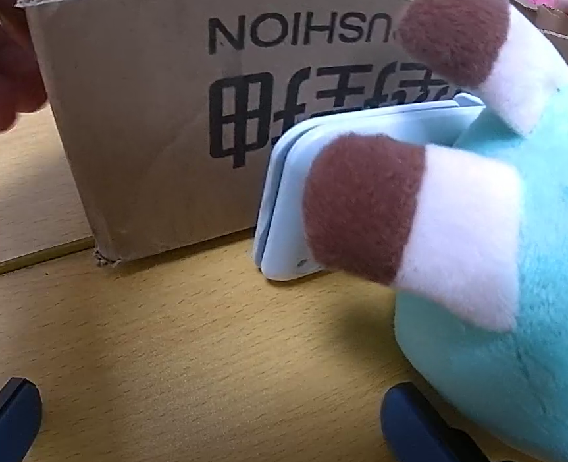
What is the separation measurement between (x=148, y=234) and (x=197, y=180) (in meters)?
0.027

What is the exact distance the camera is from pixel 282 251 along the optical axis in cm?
13.1

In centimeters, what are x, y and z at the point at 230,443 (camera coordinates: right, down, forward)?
(-1.4, 6.4, 11.0)

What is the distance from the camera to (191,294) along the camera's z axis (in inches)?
5.58

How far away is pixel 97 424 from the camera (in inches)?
4.16

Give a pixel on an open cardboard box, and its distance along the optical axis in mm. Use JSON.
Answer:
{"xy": [168, 118], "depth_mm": 101}

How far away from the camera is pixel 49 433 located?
0.099m

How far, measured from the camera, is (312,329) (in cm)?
14.1

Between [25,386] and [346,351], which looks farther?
[346,351]

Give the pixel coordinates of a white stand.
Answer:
(290, 201)

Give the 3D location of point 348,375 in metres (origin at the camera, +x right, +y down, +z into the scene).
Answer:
(0.023, 0.048, 0.131)

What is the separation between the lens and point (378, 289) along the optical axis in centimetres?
15.6

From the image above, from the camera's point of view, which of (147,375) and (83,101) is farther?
(147,375)

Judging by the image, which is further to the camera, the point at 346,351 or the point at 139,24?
the point at 346,351

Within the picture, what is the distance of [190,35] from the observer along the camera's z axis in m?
0.085

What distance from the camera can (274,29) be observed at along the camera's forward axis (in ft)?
0.307

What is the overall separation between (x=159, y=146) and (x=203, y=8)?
4.2 cm

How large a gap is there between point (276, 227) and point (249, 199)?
0.024 meters

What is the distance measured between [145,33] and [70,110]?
26 mm
